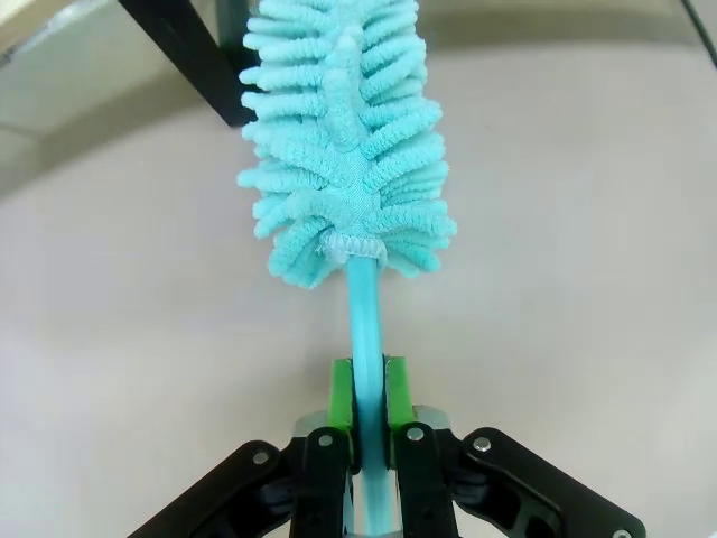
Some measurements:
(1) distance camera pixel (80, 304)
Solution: roughly 0.233 m
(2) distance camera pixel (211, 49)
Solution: roughly 0.152 m
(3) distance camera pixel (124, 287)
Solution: roughly 0.232 m
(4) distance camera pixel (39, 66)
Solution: roughly 0.235 m
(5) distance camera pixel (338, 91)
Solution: roughly 0.121 m
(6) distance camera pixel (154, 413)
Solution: roughly 0.232 m
